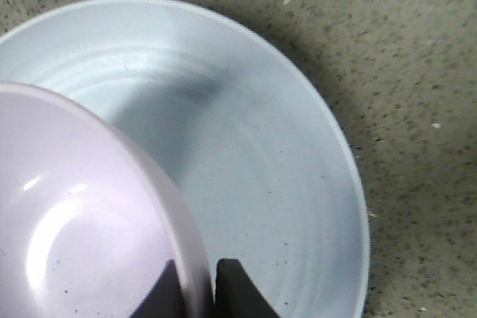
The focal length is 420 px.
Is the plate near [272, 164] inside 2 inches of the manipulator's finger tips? No.
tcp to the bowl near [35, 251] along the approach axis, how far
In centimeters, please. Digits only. 4.6
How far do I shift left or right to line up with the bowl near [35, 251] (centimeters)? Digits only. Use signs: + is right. -6.7
